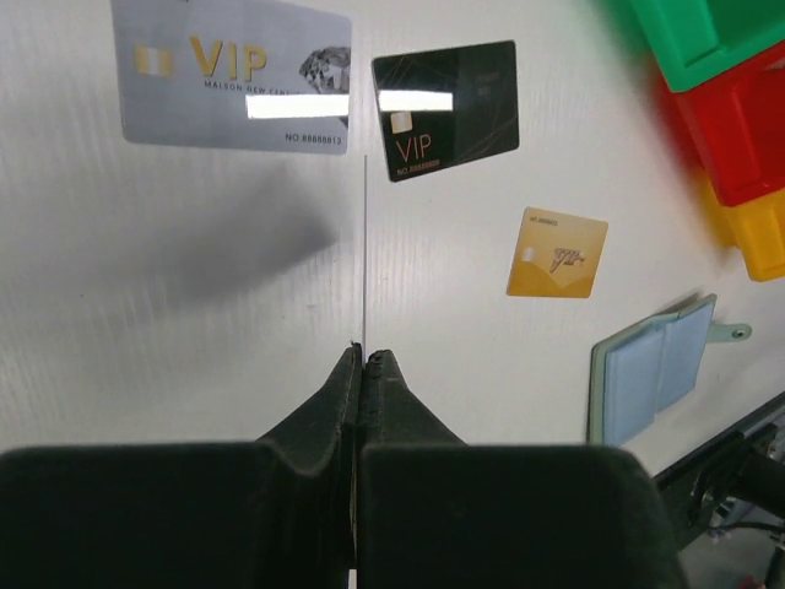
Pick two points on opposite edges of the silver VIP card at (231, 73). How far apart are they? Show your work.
True size ≈ 8.5 cm
Edges: (118, 68), (349, 79)
Size in the image = √((349 − 118)² + (79 − 68)²) = 231 px
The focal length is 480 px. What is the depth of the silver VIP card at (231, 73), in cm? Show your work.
Distance from the camera = focal length × true size / size in the image = 480 × 8.5 / 231 = 17.7 cm
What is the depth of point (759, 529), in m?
0.72
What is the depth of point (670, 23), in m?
0.25
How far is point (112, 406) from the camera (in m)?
0.19
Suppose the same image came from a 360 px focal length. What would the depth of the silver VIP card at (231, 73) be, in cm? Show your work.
Distance from the camera = focal length × true size / size in the image = 360 × 8.5 / 231 = 13.2 cm
